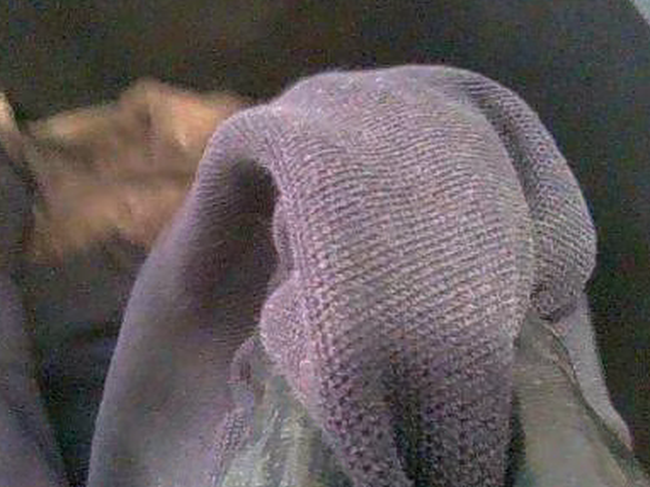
pixel (x=346, y=324) observed depth (millimeters) = 61
pixel (x=332, y=349) z distance from camera (millimeters) = 60
closest between pixel (x=28, y=126) and pixel (x=587, y=269) = pixel (x=587, y=269)
pixel (x=478, y=109) to pixel (x=397, y=91) dist (millimeters) = 14
pixel (x=478, y=109) vs pixel (x=87, y=208) nearer = pixel (x=478, y=109)
